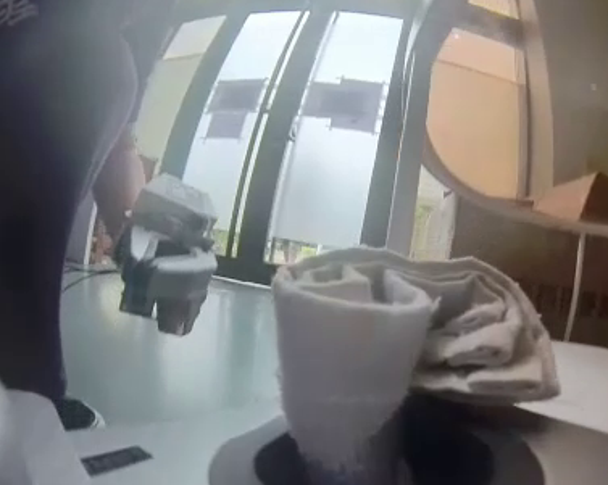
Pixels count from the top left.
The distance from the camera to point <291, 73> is 5.7 ft.
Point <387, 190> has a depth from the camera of 4.7 ft.
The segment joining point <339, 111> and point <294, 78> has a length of 1.6 ft.
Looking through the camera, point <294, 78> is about 5.7 ft away.
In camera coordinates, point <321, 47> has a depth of 5.7 ft.
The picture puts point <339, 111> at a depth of 5.4 ft.
